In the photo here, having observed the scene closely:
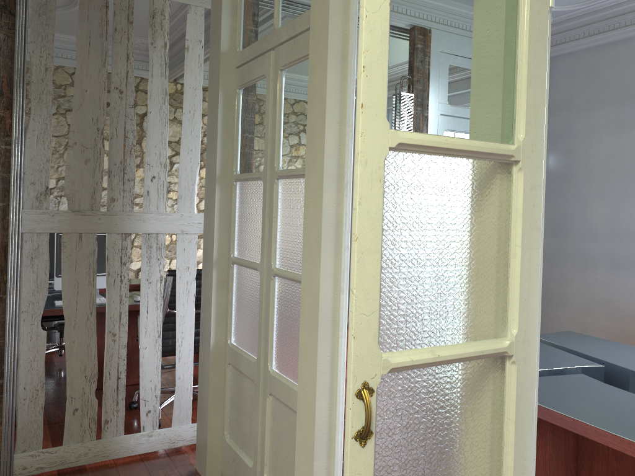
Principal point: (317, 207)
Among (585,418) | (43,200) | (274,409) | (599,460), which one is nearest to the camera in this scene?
(585,418)

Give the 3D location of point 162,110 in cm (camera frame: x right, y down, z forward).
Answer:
(-89, -56, 314)

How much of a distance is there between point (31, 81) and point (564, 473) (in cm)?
331

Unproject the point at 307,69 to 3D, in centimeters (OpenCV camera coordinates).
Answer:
(-4, -56, 224)

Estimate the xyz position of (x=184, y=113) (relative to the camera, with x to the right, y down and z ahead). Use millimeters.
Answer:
(-778, -551, 3210)

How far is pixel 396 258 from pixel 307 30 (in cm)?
144

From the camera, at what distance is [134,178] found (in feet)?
10.1

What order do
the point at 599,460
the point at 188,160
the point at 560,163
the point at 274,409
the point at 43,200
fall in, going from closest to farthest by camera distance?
the point at 274,409 → the point at 599,460 → the point at 43,200 → the point at 188,160 → the point at 560,163

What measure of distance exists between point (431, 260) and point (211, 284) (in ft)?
6.41

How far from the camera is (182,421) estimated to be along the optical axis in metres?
3.24

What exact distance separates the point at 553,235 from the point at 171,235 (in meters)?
3.88

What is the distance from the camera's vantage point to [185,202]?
322cm

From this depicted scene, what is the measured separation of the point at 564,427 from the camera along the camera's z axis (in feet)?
7.26

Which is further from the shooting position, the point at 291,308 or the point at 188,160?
the point at 188,160

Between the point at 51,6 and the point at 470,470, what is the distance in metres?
2.88

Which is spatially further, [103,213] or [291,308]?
[103,213]

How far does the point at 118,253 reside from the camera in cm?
304

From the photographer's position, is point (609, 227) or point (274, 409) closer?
point (274, 409)

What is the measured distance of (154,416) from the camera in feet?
10.4

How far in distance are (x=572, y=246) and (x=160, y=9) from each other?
350 cm

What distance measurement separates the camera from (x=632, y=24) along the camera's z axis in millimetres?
3944

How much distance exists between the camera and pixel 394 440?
1.08m

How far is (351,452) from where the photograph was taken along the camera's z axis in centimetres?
101
